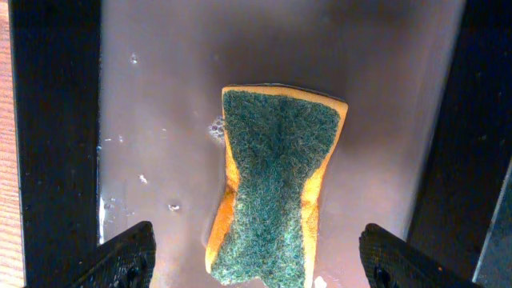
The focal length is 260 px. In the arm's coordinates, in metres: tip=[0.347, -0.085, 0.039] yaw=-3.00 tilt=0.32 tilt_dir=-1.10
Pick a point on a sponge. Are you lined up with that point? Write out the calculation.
Sponge: at (285, 120)
Where the gripper would land: (260, 215)
Offset right in the picture ≈ 0.010 m
Offset up in the picture ≈ 0.041 m
Picture right, in the arm's axes = (cos(yaw), sin(yaw)) = (cos(-3.00), sin(-3.00)) = (-0.990, -0.141)
Picture up, in the arm's axes = (-sin(yaw), cos(yaw)) = (0.141, -0.990)
Move = offset right × picture right + offset up × picture up = 0.010 × (-0.990, -0.141) + 0.041 × (0.141, -0.990) = (-0.004, -0.042) m
Goal = tip + move = (0.347, -0.085) + (-0.004, -0.042) = (0.343, -0.127) m
Distance to move = √((-0.004)² + (-0.042)²) = 0.042 m
Lined up (within 0.02 m)? 0.042 ≥ 0.02, so no
